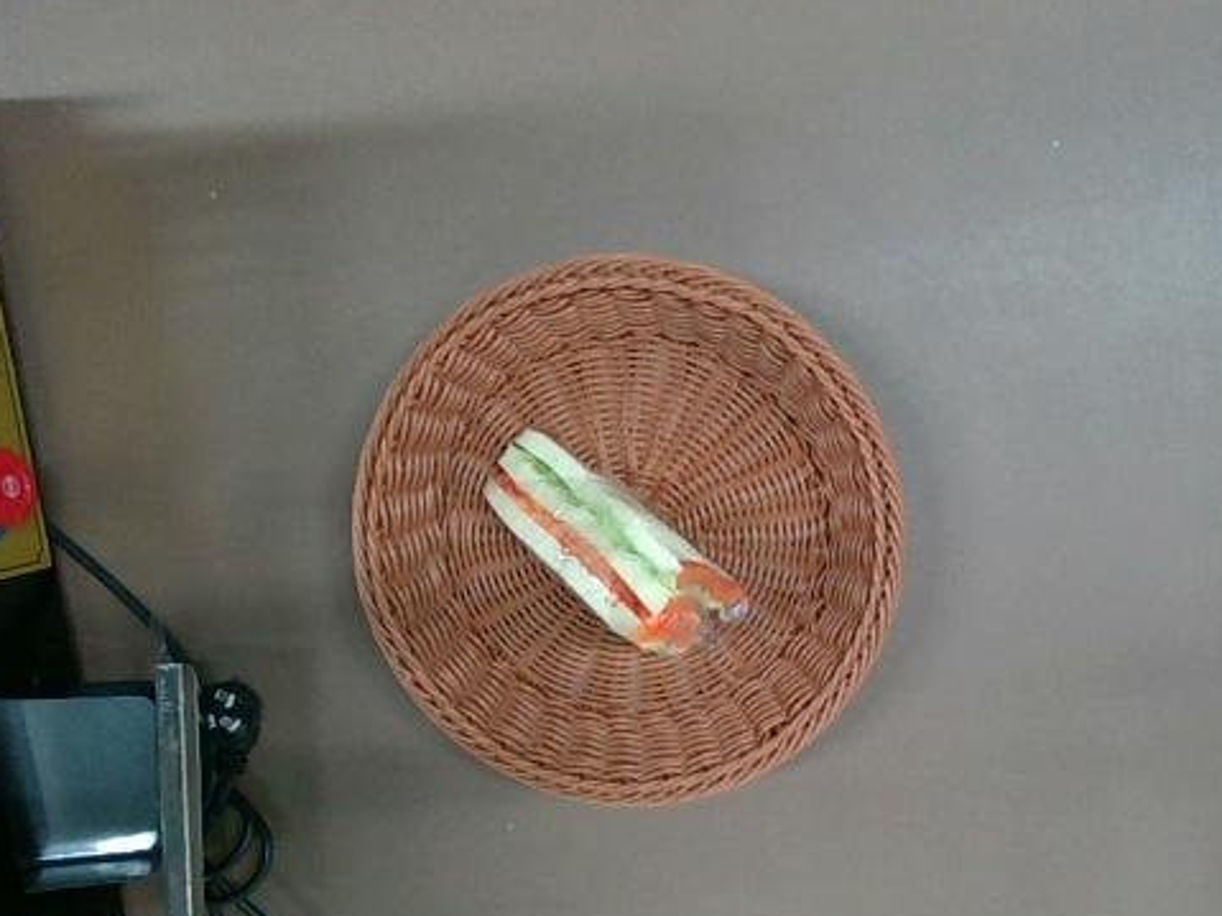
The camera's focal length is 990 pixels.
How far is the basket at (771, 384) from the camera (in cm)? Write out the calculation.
Physical size: about 29.3 cm
Opposite edges: (432, 335), (825, 728)
Size in pixels = sqrt((825 - 432)^2 + (728 - 335)^2) = 556 px
Distance = focal length * physical size / size in pixels = 990 * 29.3 / 556 = 52.2 cm
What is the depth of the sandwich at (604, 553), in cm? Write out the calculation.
Physical size: about 5.3 cm
Opposite edges: (573, 590), (645, 507)
Size in pixels = sqrt((645 - 573)^2 + (590 - 507)^2) = 110 px
Distance = focal length * physical size / size in pixels = 990 * 5.3 / 110 = 47.7 cm
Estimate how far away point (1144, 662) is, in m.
0.598
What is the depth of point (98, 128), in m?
0.535
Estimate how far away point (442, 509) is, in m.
0.561
